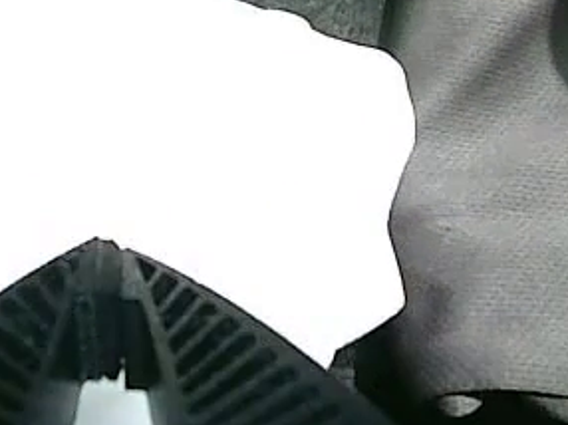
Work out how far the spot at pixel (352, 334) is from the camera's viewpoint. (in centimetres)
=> 19.4cm
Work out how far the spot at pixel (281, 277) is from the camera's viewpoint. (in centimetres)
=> 18.9cm
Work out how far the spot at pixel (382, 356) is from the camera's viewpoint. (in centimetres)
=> 19.3cm
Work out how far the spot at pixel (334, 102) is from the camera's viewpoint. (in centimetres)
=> 19.4cm
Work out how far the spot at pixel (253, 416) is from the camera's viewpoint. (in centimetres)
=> 9.9cm
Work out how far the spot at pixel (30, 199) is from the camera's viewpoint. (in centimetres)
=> 17.3cm
